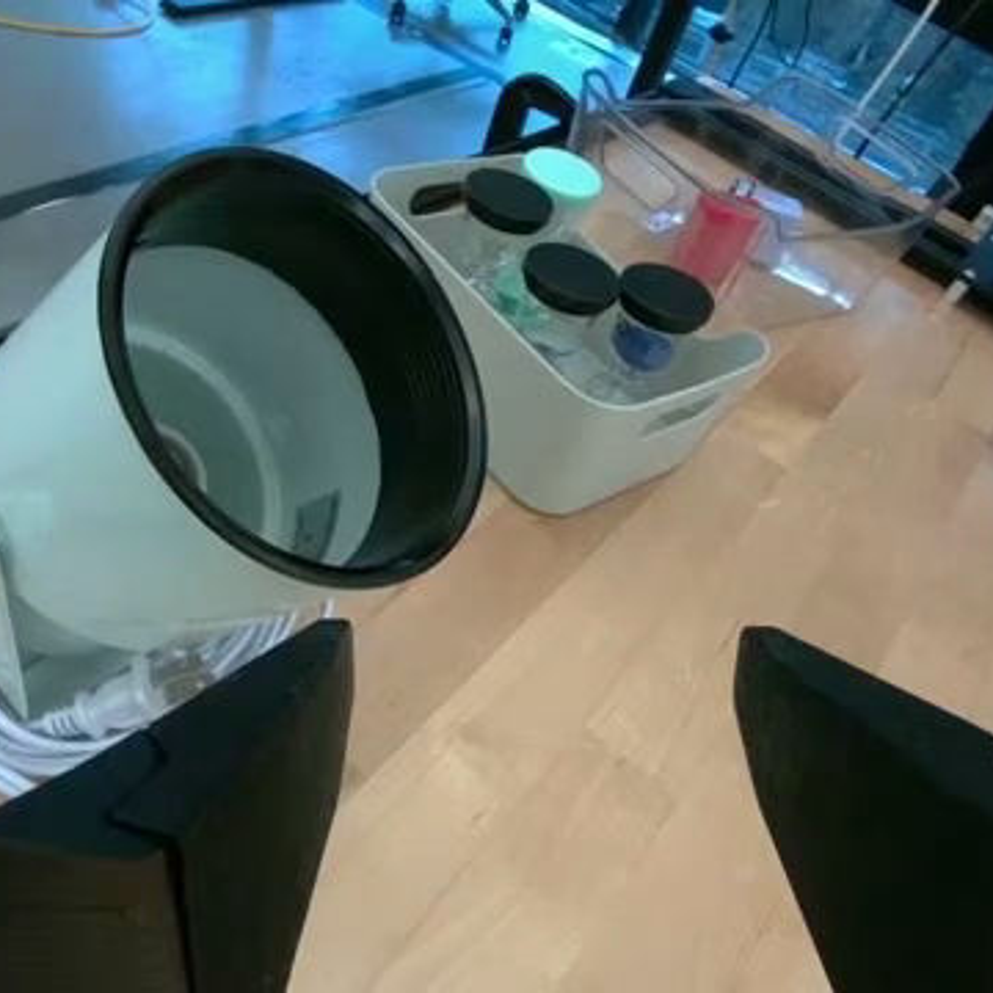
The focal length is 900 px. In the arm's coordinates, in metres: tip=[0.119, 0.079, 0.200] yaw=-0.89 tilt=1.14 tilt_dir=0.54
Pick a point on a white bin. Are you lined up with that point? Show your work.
White bin: at (575, 445)
Where the gripper would land, going straight down: below the image
Gap right in the image: about 0.090 m
Gap up in the image: about 0.235 m
Image right, in the arm's axes = (cos(yaw), sin(yaw)) = (cos(-0.89), sin(-0.89)) = (0.629, -0.777)
Image up, in the arm's axes = (-sin(yaw), cos(yaw)) = (0.777, 0.629)
Move = gap right * image right + gap up * image up = 0.090 * (0.629, -0.777) + 0.235 * (0.777, 0.629) = (0.239, 0.078) m
Goal = tip + move = (0.119, 0.079) + (0.239, 0.078) = (0.358, 0.157) m
Length of the move = sqrt(0.239^2 + 0.078^2) = 0.251 m
Lined up (within 0.02 m)? 0.251 >= 0.02, so no
